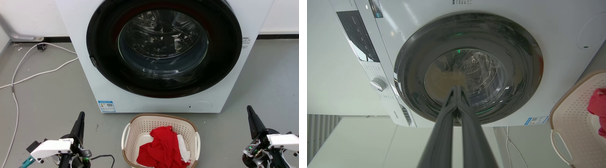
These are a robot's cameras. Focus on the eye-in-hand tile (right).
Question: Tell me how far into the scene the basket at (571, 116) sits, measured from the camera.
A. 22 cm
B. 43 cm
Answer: B. 43 cm

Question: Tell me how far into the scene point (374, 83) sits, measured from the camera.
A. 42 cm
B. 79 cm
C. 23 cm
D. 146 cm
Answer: A. 42 cm

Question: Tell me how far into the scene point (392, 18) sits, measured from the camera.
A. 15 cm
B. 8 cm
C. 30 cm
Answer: C. 30 cm

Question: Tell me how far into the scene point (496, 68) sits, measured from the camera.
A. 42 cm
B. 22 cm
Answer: A. 42 cm

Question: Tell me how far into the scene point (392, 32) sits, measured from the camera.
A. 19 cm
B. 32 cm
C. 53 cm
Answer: B. 32 cm

